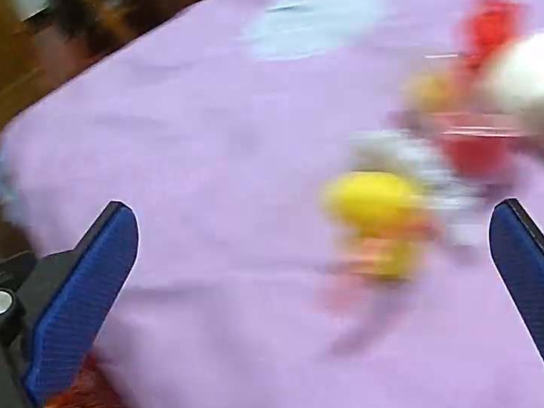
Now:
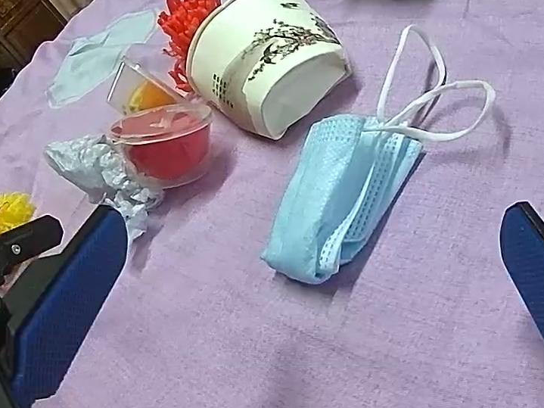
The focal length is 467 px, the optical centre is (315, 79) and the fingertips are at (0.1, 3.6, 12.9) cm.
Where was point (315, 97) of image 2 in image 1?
out of view
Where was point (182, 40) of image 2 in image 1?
[485, 53]
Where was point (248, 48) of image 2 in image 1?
out of view
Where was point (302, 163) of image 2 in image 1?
out of view
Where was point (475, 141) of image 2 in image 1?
out of view
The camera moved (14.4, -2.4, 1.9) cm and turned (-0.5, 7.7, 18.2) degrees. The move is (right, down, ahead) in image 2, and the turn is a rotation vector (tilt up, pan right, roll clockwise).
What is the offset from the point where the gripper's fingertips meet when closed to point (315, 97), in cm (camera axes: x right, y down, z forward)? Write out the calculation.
In image 1: out of view, so can't triangulate
Depth by eye: about 23.2 cm
Right of the camera = (x - centre x) * depth / focal length = (315 - 315) * 23.2 / 467 = 0.0 cm
Down from the camera = (y - centre y) * depth / focal length = (97 - 79) * 23.2 / 467 = 0.9 cm
Offset = (right, down, depth) - fingertips = (0.0, 0.9, 23.2) - (0.1, 3.6, 12.9) = (-0.1, -2.7, 10.3) cm
If I closed now, would that point be between the fingertips? no
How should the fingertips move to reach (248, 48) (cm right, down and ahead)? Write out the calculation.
In image 1: out of view, so can't triangulate
Depth by eye: about 23.9 cm
Right of the camera = (x - centre x) * depth / focal length = (248 - 315) * 23.9 / 467 = -3.4 cm
Down from the camera = (y - centre y) * depth / focal length = (48 - 79) * 23.9 / 467 = -1.6 cm
Offset = (right, down, depth) - fingertips = (-3.4, -1.6, 23.9) - (0.1, 3.6, 12.9) = (-3.5, -5.2, 11.0) cm
If I closed now, would that point be between the fingertips? no
